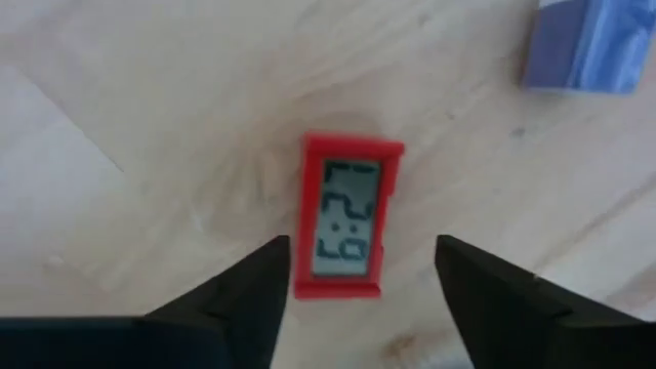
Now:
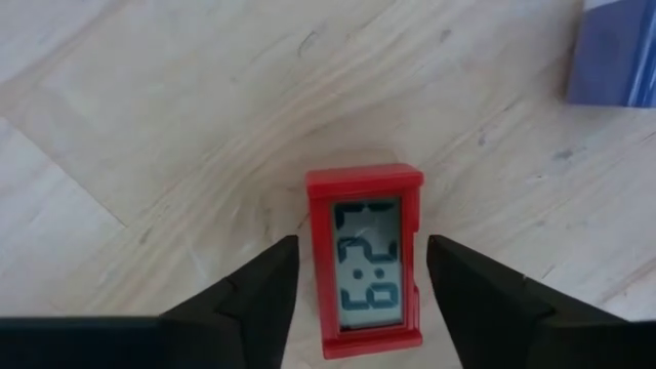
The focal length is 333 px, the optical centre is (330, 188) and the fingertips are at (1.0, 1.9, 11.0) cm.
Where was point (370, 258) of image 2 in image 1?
[348, 214]
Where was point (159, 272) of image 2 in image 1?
[158, 222]
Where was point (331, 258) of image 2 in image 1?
[315, 208]
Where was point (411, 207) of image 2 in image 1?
[390, 174]
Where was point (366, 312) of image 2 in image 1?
[337, 261]
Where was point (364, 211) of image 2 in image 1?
[350, 171]
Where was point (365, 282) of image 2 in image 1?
[340, 235]
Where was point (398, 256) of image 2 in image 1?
[372, 216]
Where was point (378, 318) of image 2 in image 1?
[346, 269]
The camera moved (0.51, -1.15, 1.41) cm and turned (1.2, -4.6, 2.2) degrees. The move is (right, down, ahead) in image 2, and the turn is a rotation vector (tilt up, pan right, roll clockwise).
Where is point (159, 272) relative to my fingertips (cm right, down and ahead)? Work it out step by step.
Match in image 1: (158, 222)
Lens distortion: small
With the camera's turn undone = (158, 222) rotated by (-1.2, 4.6, -2.2) degrees = (192, 234)
Disparity in y = 234 − 272 = -38 px
Pixels from centre = 234 − 188 = 46 px
Depth = (focal length × move down − pixels from centre × move ahead) / disparity = (333 × (-1.15) − 46 × 1.41) / (-38) = (-382.95 − 64.86) / (-38) = -447.81 / (-38) = 11.8 cm
Right of the camera = (x − centre x) × depth / focal length = (159 − 330) × 11.8 / 333 = -6.1 cm
Down from the camera = (y − centre y) × depth / focal length = (272 − 188) × 11.8 / 333 = 3.0 cm
From the fingertips = (right, down, depth) − fingertips = (-6.1, 3.0, 11.8) − (1.0, 1.9, 11.0) = (-7.1, 1.1, 0.8) cm
If I closed now, would that point be between the fingertips? no
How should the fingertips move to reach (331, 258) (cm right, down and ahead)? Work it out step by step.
Match in image 1: (315, 208)
Lens distortion: small
With the camera's turn undone = (315, 208) rotated by (-1.2, 4.6, -2.2) degrees = (343, 215)
Disparity in y = 215 − 258 = -43 px
Pixels from centre = 215 − 188 = 27 px
Depth = (focal length × move down − pixels from centre × move ahead) / disparity = (333 × (-1.15) − 27 × 1.41) / (-43) = (-382.95 − 38.07) / (-43) = -421.02 / (-43) = 9.8 cm
Right of the camera = (x − centre x) × depth / focal length = (331 − 330) × 9.8 / 333 = 0.0 cm
Down from the camera = (y − centre y) × depth / focal length = (258 − 188) × 9.8 / 333 = 2.1 cm
From the fingertips = (right, down, depth) − fingertips = (0.0, 2.1, 9.8) − (1.0, 1.9, 11.0) = (-1.0, 0.2, -1.2) cm
If I closed now, would that point be between the fingertips? yes
